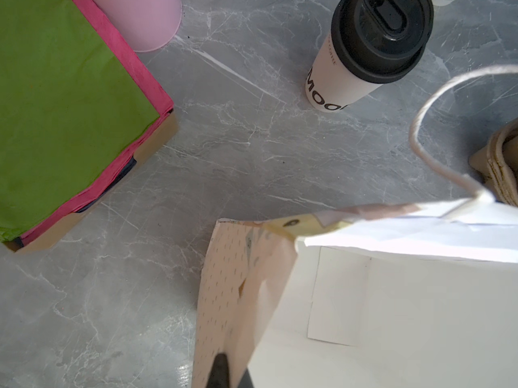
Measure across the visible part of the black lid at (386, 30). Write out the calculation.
Actual span ≈ 8.4 cm
Edge pixels: (333, 14), (425, 43)
Apparent span = sqrt((425 - 333)^2 + (43 - 14)^2) = 96 px
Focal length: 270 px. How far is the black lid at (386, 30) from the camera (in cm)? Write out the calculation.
Depth = focal length * actual span / apparent span = 270 * 8.4 / 96 = 23.6 cm
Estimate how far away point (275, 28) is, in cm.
35.5
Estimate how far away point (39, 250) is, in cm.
31.4
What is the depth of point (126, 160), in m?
0.277
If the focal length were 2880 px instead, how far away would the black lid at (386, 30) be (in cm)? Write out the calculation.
Depth = focal length * actual span / apparent span = 2880 * 8.4 / 96 = 252.0 cm
